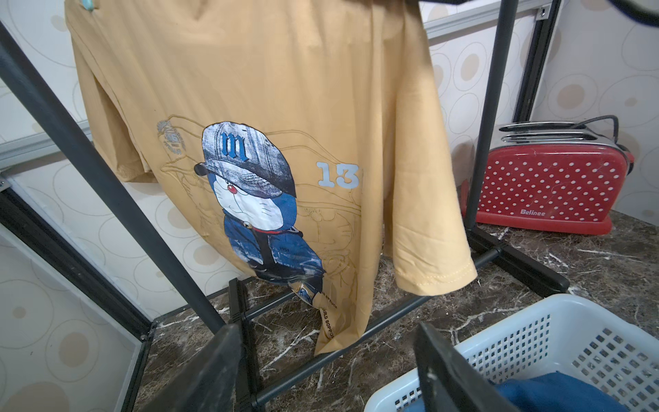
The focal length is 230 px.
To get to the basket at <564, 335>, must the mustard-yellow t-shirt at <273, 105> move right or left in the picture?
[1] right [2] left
[1] right

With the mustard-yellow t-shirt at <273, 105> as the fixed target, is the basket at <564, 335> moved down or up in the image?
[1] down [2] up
[2] up

